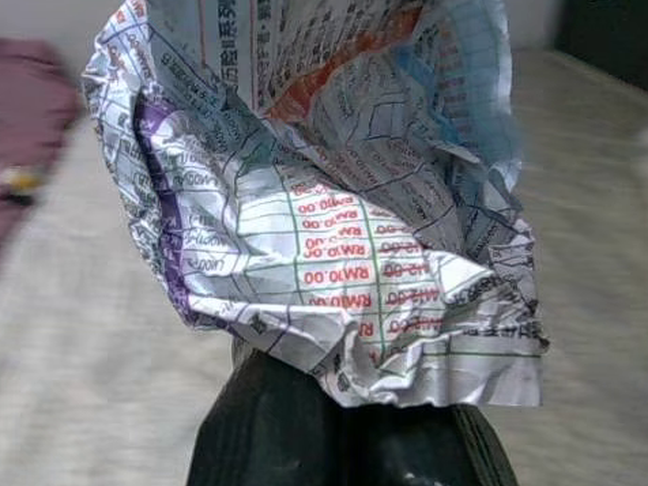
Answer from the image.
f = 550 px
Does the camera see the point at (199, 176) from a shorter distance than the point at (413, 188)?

yes

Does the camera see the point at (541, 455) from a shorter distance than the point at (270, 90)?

no

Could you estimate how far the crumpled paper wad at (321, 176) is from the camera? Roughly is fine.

88 mm or so.

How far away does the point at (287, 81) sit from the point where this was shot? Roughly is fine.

89 mm or so.

